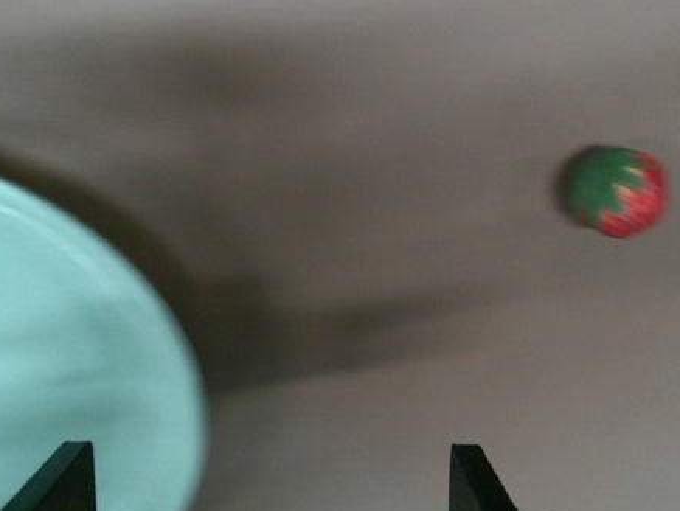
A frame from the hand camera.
Find the true width of the small red strawberry at (x=618, y=190). I need it in cm. Answer in JSON.
=> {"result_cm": 3.8}
Could you estimate how far the small red strawberry at (x=618, y=190) is from the camera? I need it in cm. Answer in JSON.
=> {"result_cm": 21.3}
